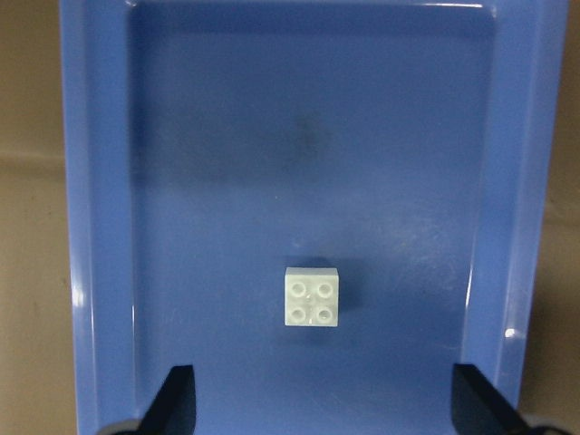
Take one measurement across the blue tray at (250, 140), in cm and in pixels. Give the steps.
Physical span ≈ 26.3 cm
Edges: (70, 217), (540, 217)
Span in pixels = 540 - 70 = 470 px
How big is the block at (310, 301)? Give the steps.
Physical span ≈ 3.4 cm
Edges: (310, 325), (312, 268)
Span in pixels = √((312 - 310)² + (325 - 268)²) = 57 px
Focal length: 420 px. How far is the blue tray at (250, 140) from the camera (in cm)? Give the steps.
Distance from the camera = focal length × physical span / span in pixels = 420 × 26.3 / 470 = 23.5 cm
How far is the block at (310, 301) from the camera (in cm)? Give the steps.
Distance from the camera = focal length × physical span / span in pixels = 420 × 3.4 / 57 = 25.1 cm
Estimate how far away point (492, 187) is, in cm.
25.0
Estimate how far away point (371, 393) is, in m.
0.280
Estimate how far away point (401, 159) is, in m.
0.256
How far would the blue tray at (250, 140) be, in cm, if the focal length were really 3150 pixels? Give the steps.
Distance from the camera = focal length × physical span / span in pixels = 3150 × 26.3 / 470 = 176.3 cm
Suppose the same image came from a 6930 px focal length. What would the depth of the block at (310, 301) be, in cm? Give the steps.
Distance from the camera = focal length × physical span / span in pixels = 6930 × 3.4 / 57 = 413.4 cm
